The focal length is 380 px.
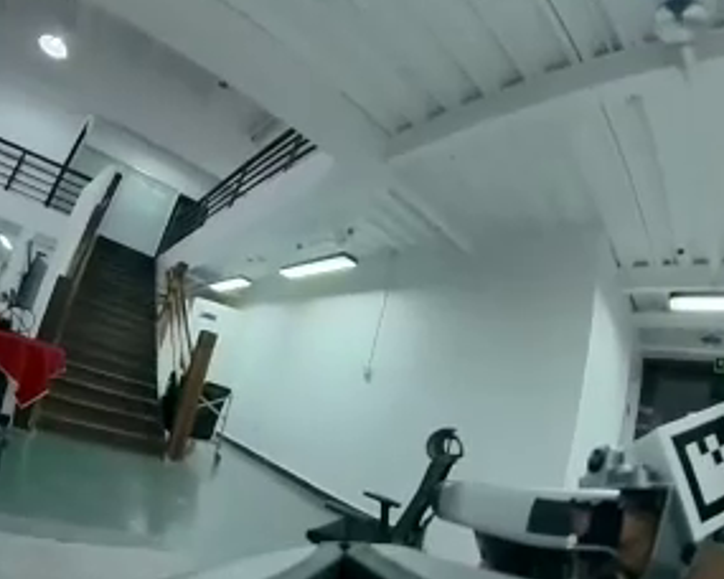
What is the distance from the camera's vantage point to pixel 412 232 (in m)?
3.574

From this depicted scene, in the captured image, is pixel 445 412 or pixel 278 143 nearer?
pixel 445 412

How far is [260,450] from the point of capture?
4.242 metres

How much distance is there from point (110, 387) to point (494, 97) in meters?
4.077

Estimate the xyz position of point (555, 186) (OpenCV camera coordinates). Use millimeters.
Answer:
(1277, -712, 2431)

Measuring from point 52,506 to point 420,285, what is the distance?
10.456 feet

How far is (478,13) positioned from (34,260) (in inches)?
206.26

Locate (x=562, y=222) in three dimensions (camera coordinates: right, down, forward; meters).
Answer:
(1.491, -0.535, 2.723)

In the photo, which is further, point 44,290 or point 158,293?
point 158,293

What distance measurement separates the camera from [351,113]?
226.7cm

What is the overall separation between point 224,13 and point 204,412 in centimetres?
337.3

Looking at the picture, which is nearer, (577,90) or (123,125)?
(577,90)

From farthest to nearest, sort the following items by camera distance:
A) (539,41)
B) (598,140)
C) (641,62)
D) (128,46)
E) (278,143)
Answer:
(128,46), (278,143), (598,140), (539,41), (641,62)

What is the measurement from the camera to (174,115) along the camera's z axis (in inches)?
262.13

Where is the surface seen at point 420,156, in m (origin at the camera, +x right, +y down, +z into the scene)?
(0.342, -0.789, 2.238)

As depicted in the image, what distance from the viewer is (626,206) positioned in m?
2.343

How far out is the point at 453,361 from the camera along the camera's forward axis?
115.58 inches

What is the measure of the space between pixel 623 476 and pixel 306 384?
4117 millimetres

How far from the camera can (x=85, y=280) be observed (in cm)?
475.9

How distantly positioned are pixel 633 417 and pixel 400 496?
3071 mm

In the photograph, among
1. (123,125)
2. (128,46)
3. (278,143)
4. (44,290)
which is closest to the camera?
(44,290)

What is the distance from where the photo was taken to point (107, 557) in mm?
1210

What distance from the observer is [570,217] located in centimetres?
265.2
